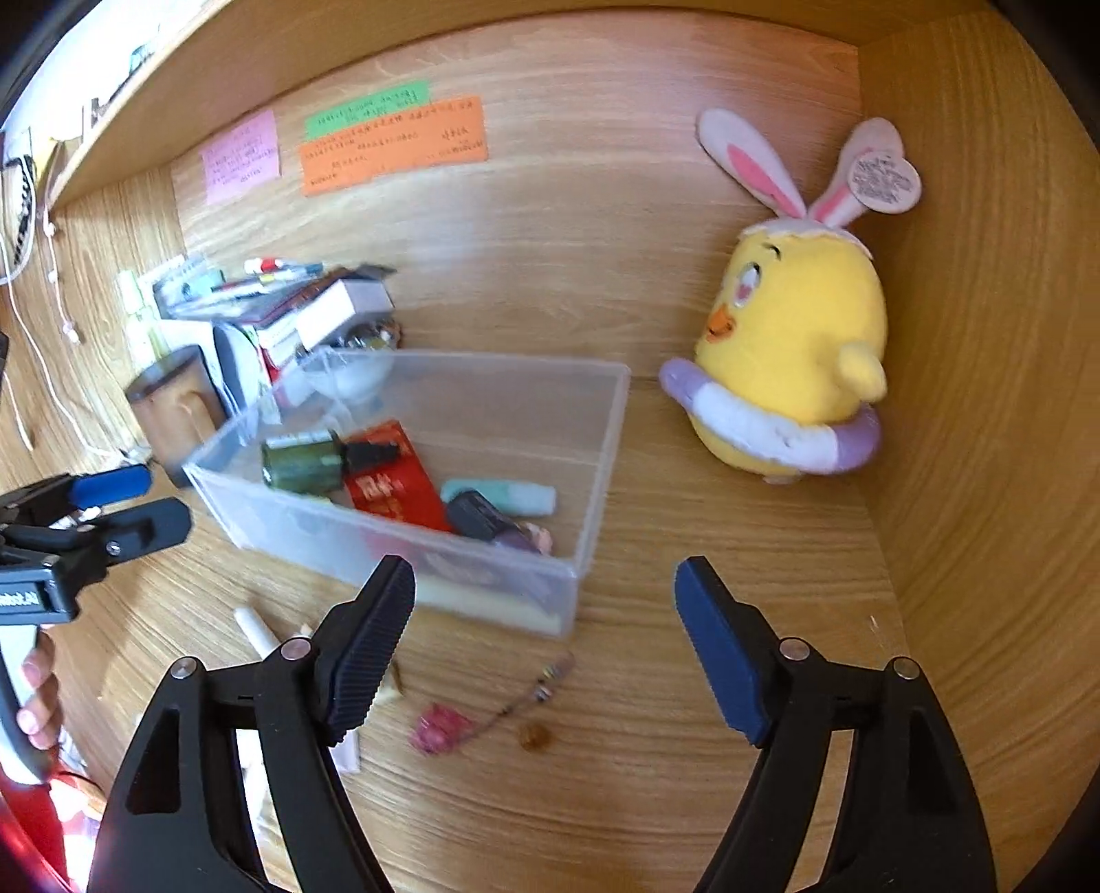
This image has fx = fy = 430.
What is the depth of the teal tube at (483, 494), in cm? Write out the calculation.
True span ≈ 7.5 cm
Edge pixels: (442, 490), (557, 503)
Span in the image = √((557 - 442)² + (503 - 490)²) = 116 px
Depth = focal length × true span / span in the image = 430 × 7.5 / 116 = 27.8 cm
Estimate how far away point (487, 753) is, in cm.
15.5
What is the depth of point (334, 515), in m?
0.175
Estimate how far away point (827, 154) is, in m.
0.216
